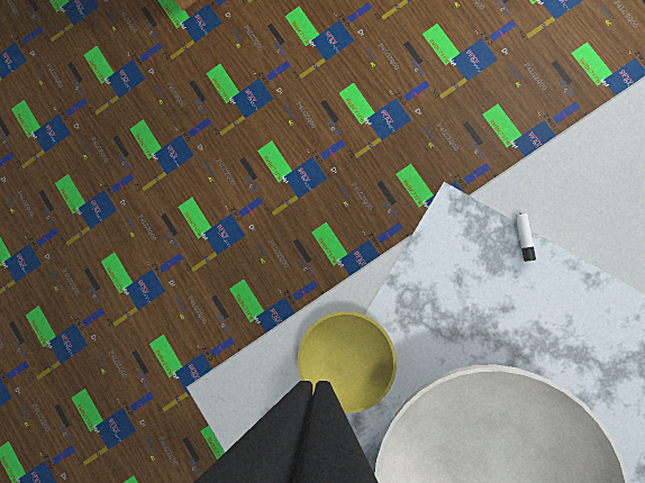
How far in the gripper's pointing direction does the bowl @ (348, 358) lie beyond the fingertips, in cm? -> 23.5
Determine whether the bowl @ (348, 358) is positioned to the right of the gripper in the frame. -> yes
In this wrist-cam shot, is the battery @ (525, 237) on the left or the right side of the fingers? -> right
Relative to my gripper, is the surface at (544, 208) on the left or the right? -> right
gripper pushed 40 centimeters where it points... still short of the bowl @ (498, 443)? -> no
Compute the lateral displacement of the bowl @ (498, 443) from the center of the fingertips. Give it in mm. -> 150 to the right
